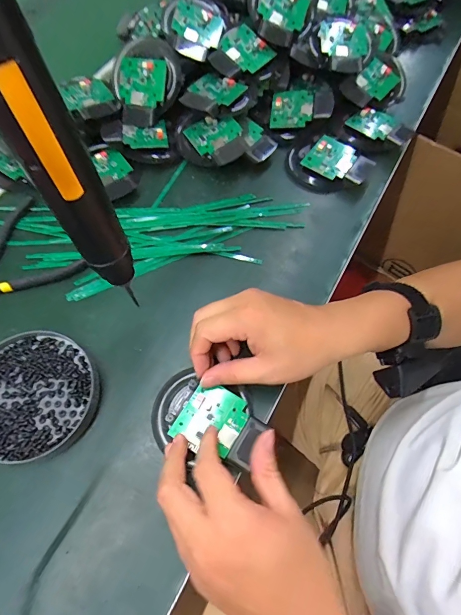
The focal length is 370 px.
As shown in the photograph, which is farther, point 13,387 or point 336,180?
point 336,180

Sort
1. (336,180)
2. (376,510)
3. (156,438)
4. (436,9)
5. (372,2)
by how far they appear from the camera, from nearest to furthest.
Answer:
(156,438), (376,510), (336,180), (372,2), (436,9)

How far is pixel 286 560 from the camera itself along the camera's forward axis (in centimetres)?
22.8

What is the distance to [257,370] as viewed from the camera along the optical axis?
0.307m

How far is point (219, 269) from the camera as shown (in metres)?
0.406

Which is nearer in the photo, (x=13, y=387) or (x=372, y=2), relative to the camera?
(x=13, y=387)

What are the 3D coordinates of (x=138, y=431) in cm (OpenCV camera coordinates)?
(-8.2, 11.1, 33.1)

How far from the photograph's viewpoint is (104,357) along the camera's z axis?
0.360 meters

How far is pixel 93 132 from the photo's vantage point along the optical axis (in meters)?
0.453

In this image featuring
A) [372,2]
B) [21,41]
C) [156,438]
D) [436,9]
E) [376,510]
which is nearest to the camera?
[21,41]

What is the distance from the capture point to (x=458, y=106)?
818mm

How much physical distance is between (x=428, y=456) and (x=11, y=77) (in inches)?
15.68

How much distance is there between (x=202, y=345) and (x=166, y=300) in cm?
9.4

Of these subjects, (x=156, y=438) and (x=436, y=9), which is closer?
(x=156, y=438)

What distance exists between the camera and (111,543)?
29.8cm

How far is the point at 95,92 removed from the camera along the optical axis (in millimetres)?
471

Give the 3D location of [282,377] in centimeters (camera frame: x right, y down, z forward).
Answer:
(4.3, 5.9, 31.1)

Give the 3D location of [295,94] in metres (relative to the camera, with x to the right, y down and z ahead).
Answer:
(0.084, -0.275, 0.479)

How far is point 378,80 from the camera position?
48.3 centimetres

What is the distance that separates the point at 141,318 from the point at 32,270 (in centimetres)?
13.2

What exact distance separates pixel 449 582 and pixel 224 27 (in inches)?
24.94

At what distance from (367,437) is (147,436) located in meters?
0.296

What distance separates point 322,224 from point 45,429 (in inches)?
13.82
